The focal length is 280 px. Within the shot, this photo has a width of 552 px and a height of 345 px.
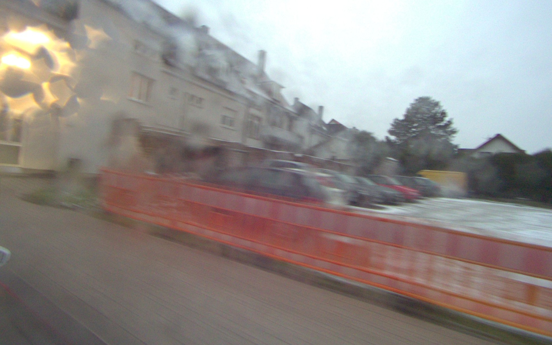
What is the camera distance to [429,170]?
94.9ft

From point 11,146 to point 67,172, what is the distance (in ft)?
7.09

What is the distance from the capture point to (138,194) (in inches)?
226

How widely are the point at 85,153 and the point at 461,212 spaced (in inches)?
745

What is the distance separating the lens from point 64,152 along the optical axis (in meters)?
12.3

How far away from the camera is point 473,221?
11990 millimetres

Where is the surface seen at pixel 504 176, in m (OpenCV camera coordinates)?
(19.87, -0.31, 24.79)

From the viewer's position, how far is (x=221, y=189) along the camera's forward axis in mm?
5025

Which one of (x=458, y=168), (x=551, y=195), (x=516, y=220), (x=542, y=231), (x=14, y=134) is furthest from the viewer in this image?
(x=458, y=168)

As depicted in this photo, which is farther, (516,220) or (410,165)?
(410,165)

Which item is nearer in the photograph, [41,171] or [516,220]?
[41,171]

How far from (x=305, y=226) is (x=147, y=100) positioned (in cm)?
1505

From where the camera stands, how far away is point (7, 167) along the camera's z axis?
11.5 m

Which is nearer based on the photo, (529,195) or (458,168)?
(529,195)

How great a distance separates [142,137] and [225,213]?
5.09m

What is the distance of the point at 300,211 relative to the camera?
4.34m

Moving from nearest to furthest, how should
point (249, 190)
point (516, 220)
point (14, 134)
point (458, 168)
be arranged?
1. point (249, 190)
2. point (14, 134)
3. point (516, 220)
4. point (458, 168)

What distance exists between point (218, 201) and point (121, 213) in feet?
8.33

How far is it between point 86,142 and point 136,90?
3862mm

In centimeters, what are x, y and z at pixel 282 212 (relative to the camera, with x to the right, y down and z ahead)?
(8, 48, 448)

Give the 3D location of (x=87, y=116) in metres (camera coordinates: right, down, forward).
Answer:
(-8.68, -2.83, 12.98)

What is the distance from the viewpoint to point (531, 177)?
23.4m

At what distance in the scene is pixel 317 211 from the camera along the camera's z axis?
4.22 meters
